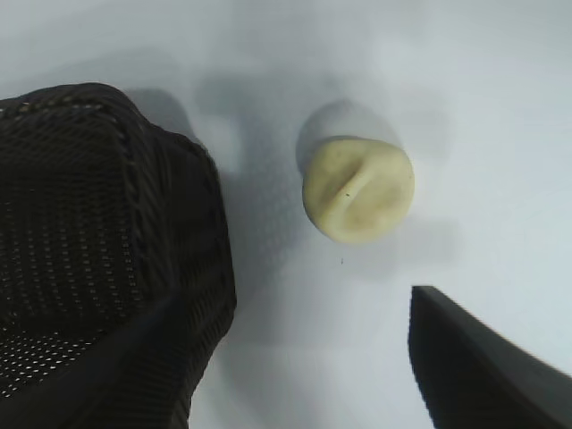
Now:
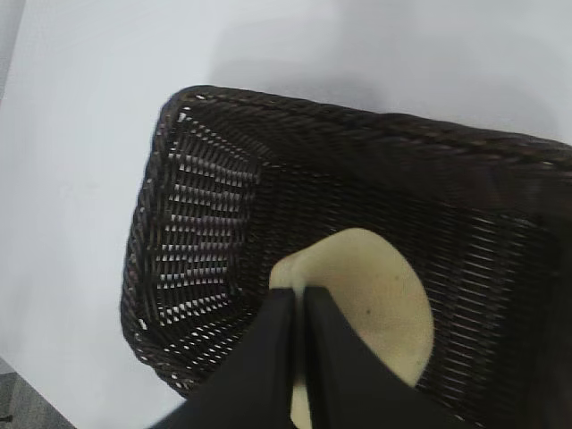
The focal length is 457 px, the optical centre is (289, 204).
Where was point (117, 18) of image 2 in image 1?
out of view
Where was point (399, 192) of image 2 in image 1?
[90, 166]
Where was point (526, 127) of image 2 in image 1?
[152, 69]
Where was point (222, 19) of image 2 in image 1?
out of view
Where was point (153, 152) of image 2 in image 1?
out of view
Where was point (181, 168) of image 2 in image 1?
out of view
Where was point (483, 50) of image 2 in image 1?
[102, 15]
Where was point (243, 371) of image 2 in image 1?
on the gripper
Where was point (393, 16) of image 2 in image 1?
out of view
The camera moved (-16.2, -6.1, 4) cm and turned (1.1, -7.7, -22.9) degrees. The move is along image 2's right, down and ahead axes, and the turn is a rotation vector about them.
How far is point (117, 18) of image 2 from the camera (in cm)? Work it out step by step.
Same point in image 1: out of view, so can't triangulate
Depth ≈ 53.2 cm
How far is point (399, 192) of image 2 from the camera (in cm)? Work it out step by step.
Same point in image 1: (90, 166)
Lens distortion: small
With the camera's turn undone = (90, 166) rotated by (-1.1, 7.7, 22.9) degrees = (185, 117)
Parallax in x = 185 - 399 = -214 px
Pixels from centre = 185 - 289 = -104 px
Depth = (focal length × move right - pixels from centre × move ahead) / parallax = (457 × (-16.2) - (-104) × 4) / (-214) = (-7403.4 - (-416)) / (-214) = -6987.4 / (-214) = 32.7 cm
